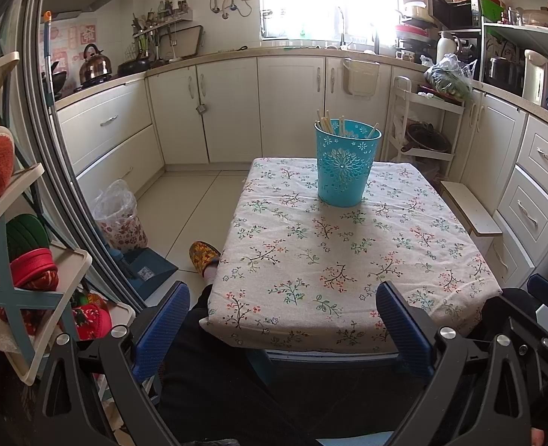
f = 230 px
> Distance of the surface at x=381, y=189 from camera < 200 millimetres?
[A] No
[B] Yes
[A]
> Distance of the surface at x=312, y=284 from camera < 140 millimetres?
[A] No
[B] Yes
[A]
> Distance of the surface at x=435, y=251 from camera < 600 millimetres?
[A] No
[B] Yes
[B]
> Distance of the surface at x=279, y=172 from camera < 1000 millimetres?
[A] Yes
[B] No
[A]
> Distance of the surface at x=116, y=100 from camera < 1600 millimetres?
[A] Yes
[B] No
[A]
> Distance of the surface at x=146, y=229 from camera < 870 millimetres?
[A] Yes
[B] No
[B]
